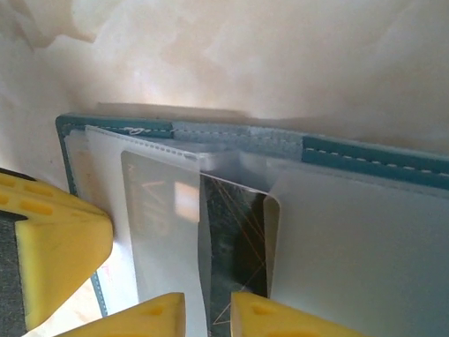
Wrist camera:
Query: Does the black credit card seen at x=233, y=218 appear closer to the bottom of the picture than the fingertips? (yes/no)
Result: No.
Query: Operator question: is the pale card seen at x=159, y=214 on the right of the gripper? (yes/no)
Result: No.
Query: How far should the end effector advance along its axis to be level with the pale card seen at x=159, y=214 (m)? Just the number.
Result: 0.03
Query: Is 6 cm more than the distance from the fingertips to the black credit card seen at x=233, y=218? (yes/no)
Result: Yes.
